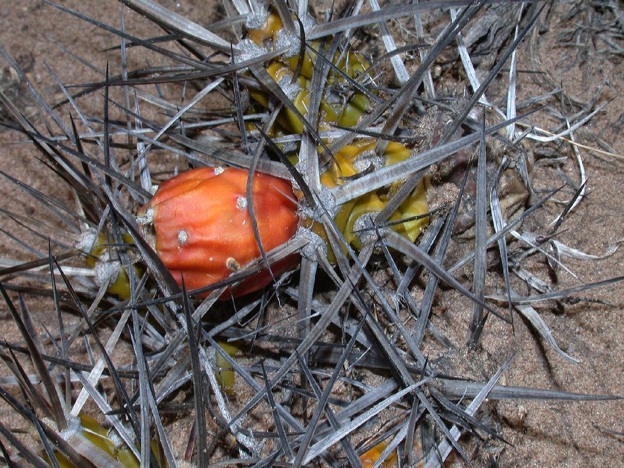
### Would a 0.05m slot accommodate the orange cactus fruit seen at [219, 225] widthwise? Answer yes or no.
yes

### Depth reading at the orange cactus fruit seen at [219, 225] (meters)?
0.154m

